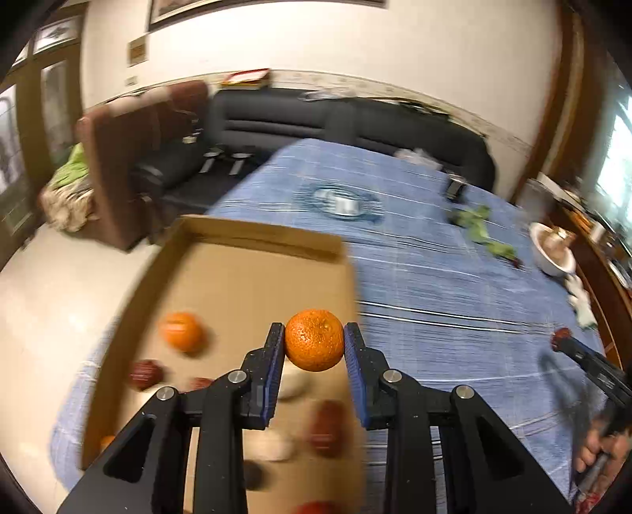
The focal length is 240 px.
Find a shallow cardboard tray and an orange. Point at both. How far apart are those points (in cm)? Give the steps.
Shallow cardboard tray: pixel (242, 277), depth ≈ 25.9 cm
Orange: pixel (315, 339), depth ≈ 10.8 cm
Difference across the image ≈ 8.2 cm
Depth difference = 25.9 − 10.8 = 15.1 cm
Straight-line distance = √(difference across the image² + depth difference²) = √(8.2² + 15.1²) = 17.2 cm
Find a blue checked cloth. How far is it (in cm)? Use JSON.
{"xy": [450, 314], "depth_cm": 26.9}
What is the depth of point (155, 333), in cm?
19.2
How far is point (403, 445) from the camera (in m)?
0.045
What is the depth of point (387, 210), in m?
0.421
